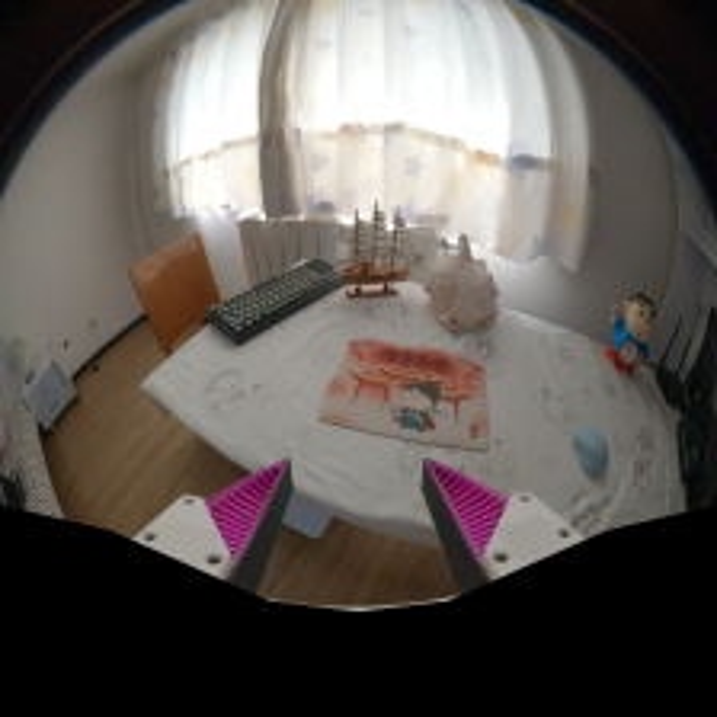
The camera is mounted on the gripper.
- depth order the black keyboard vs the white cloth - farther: The black keyboard
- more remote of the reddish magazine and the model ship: The model ship
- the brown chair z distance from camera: 86.1 centimetres
